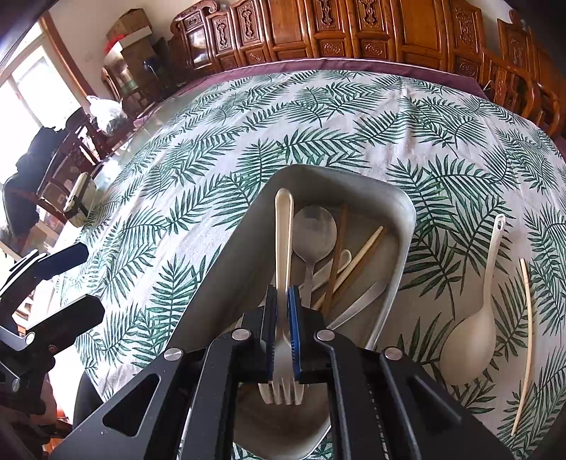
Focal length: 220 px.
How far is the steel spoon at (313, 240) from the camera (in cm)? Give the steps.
Real span ~ 7.7 cm
Edge pixels: (312, 291), (315, 205)
Apparent span = sqrt((315 - 312)**2 + (291 - 205)**2) = 86 px
Distance = focal length * real span / apparent span = 220 * 7.7 / 86 = 19.7 cm
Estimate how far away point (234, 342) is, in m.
0.075
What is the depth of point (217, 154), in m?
0.323
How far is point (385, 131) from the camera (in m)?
0.259
